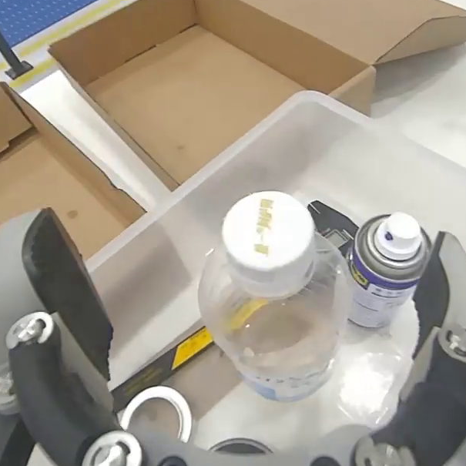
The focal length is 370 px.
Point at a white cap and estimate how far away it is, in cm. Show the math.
Position in the image: (397, 239)
Endpoints: (382, 220), (415, 253)
Apparent size = sqrt((415 - 382)^2 + (253 - 220)^2) = 47 px
True size ≈ 2.3 cm
Distance from the camera = focal length * true size / apparent size = 370 * 2.3 / 47 = 18.1 cm
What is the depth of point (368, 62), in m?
0.346
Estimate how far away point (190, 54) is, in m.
0.501
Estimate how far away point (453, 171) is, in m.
0.226
